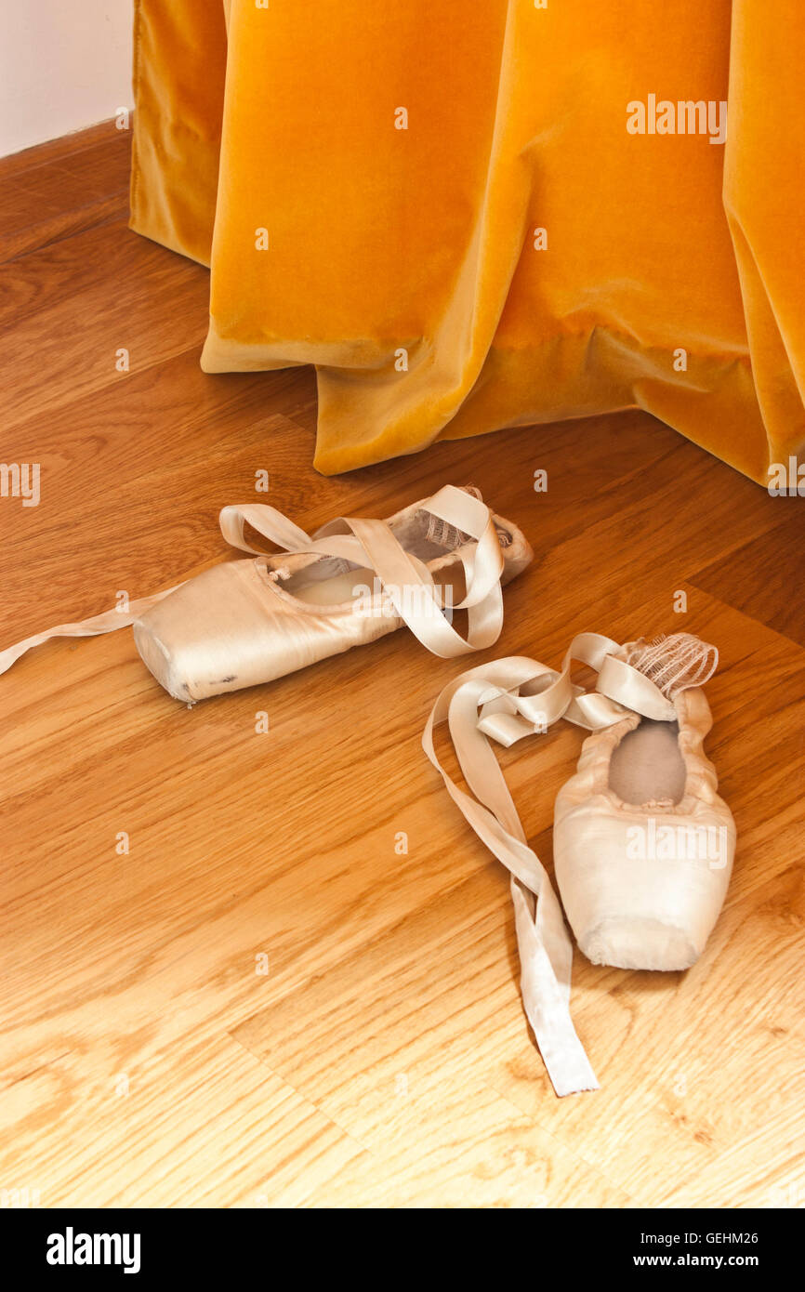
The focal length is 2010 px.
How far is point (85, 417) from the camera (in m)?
1.165
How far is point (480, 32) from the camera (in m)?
1.047
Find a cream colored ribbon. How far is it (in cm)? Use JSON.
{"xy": [500, 823], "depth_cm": 90.0}
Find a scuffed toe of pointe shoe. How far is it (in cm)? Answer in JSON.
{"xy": [640, 944], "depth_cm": 82.4}
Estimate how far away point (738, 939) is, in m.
0.858
